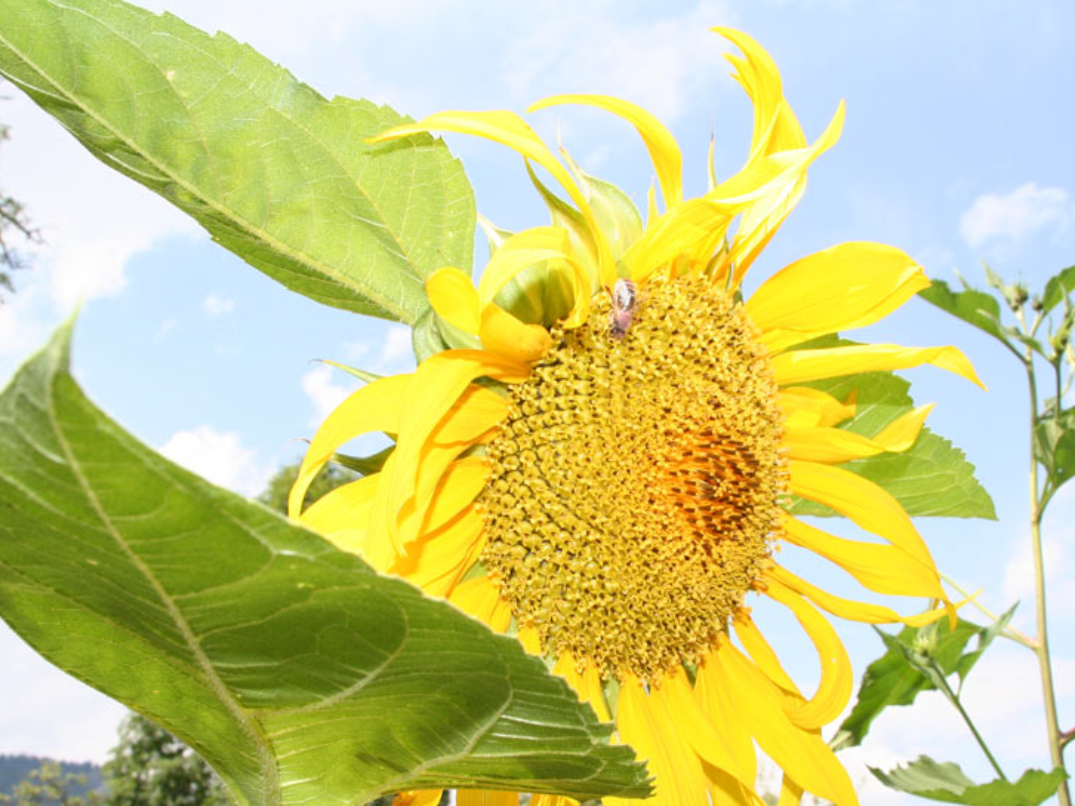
Can I get the width of the flower disc at pixel [638, 480] in centimetres?
=> 10.8
what's the real distance the flower disc at pixel [638, 480] to the large green leaf at pixel [909, 468]
(Unit: centimetres)
=> 10.3
